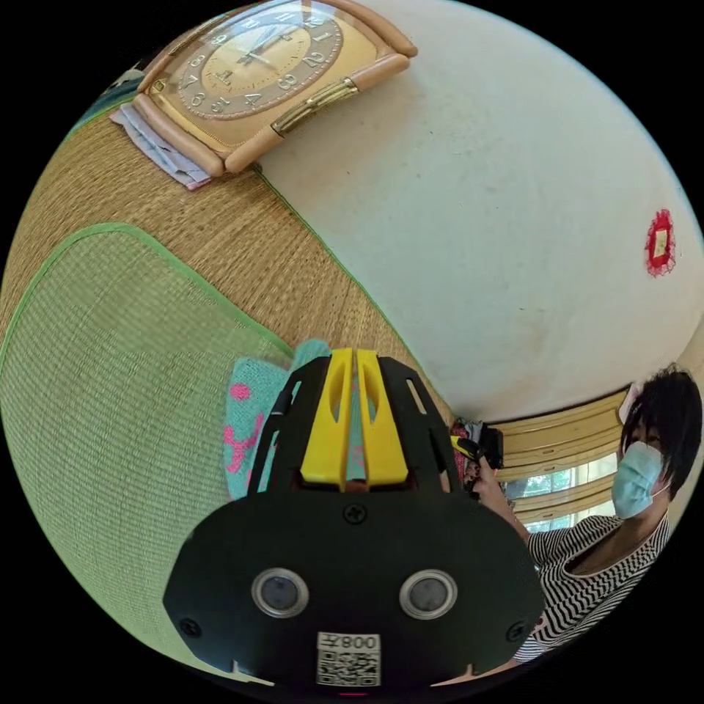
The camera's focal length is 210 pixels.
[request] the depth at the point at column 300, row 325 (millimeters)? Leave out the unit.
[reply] 284
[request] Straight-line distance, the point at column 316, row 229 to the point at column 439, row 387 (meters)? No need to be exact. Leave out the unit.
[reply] 0.77
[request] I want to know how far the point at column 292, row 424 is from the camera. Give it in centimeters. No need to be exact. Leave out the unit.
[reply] 8
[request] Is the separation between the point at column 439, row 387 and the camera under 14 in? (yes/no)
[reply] No
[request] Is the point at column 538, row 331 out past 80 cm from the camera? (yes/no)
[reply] No
